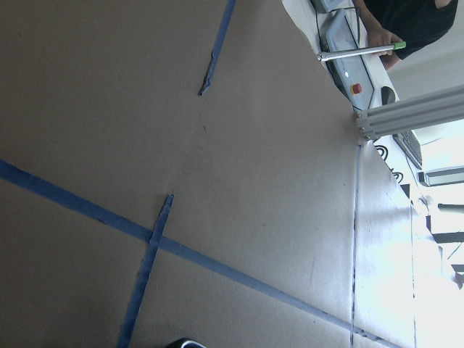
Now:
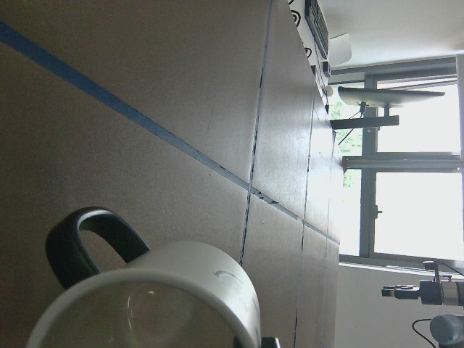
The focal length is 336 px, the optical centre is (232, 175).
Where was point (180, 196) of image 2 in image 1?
[290, 347]
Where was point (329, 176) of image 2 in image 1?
[440, 297]
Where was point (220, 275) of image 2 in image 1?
out of view
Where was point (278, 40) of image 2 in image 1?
[368, 180]
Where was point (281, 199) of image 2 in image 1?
[386, 333]
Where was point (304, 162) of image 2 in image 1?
[409, 288]
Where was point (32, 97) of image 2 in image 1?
[197, 289]
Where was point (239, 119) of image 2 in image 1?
[337, 263]
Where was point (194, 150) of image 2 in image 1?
[300, 302]
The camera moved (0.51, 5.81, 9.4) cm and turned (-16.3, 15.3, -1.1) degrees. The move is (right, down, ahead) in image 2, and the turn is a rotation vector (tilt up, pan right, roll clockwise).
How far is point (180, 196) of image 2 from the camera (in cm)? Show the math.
Match in image 1: (290, 347)
Lens distortion: small
With the camera's turn undone = (290, 347) rotated by (16.3, -15.3, 1.1) degrees = (196, 238)
Parallax in y = 238 − 196 = 42 px
Pixels from centre = 238 − 175 = 63 px
Depth = (focal length × move down − pixels from centre × move ahead) ÷ parallax = (336 × 5.81 − 63 × 9.4) ÷ 42 = (1952.16 − 592.2) ÷ 42 = 1359.96 ÷ 42 = 32.4 cm
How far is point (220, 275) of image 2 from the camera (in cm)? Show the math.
Match in image 1: out of view, so can't triangulate
Depth ≈ 14.7 cm
